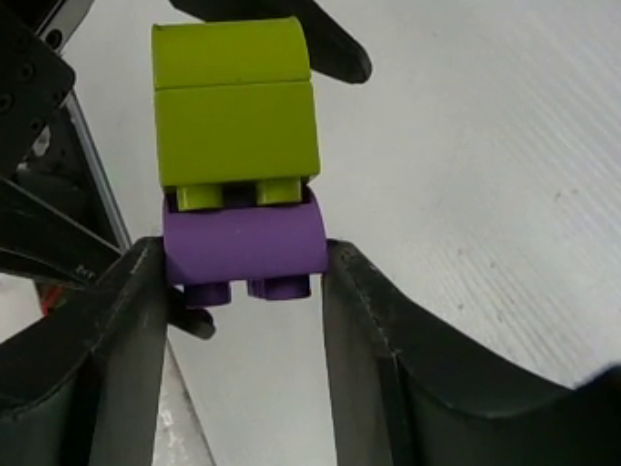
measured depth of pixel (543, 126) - 32.8 cm.
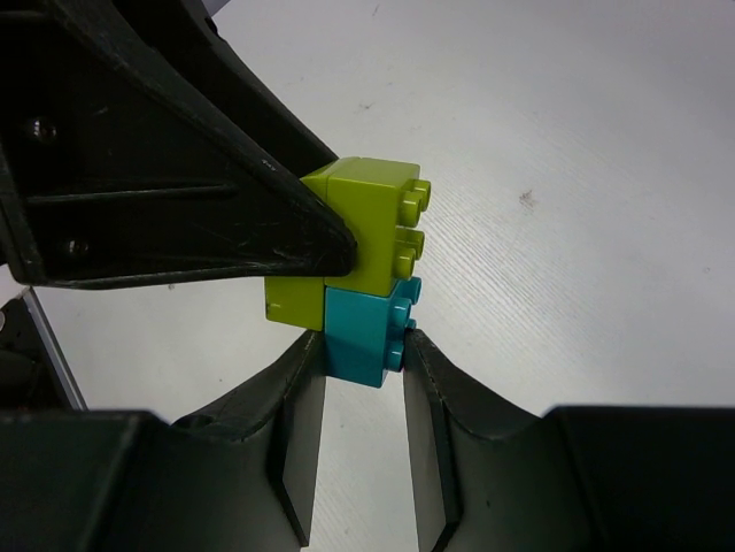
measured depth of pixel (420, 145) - 43.6 cm.
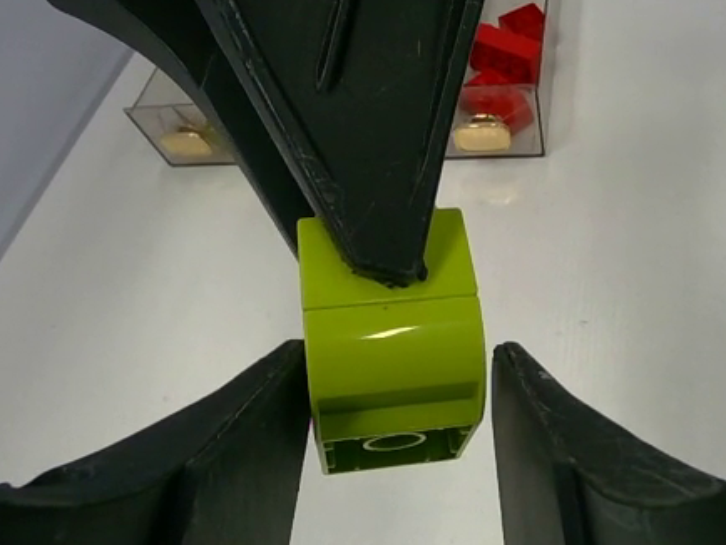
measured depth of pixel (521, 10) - 50.7 cm.
